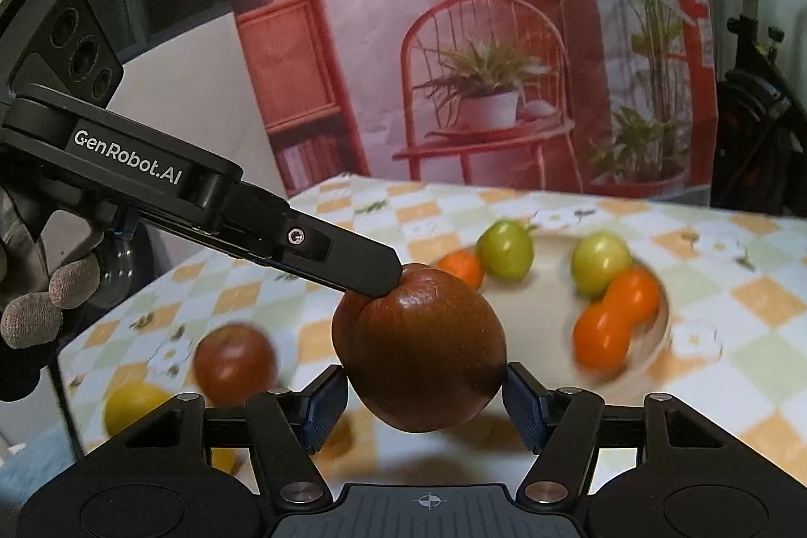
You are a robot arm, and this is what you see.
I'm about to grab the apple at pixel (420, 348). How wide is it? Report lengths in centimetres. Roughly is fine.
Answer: Roughly 5cm.
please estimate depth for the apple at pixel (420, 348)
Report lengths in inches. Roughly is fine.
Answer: I'd say 5in.
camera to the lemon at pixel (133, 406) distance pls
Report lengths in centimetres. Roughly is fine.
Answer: The lemon at pixel (133, 406) sits about 22cm away.
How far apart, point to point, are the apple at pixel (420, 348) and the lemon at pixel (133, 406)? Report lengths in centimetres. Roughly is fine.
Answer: 23cm
